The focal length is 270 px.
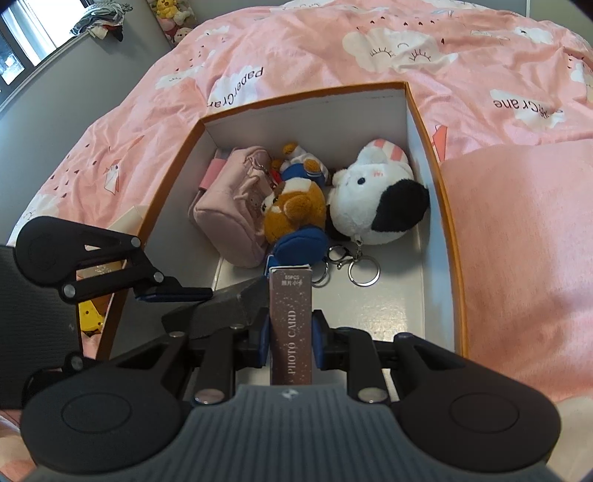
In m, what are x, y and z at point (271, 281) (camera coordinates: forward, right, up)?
(0.140, -0.010, -0.016)

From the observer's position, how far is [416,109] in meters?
0.178

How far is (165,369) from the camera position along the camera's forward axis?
64mm

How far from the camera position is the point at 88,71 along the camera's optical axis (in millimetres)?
1028

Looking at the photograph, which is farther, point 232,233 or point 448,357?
point 232,233

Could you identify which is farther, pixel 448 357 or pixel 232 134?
pixel 232 134

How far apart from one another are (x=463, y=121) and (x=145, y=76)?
938mm

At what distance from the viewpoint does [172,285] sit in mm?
174

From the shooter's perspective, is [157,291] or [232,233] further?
[232,233]

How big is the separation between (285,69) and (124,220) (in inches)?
13.02

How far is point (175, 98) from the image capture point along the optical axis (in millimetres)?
504

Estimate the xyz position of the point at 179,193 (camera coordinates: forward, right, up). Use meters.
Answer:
(0.235, -0.102, 0.051)

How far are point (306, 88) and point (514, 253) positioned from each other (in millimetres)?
350

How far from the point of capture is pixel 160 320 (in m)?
0.208

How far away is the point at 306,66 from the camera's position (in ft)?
1.223

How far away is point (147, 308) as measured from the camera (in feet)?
0.639

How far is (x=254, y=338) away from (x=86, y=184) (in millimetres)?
523

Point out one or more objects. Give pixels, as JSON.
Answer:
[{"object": "window", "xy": [22, 48]}]
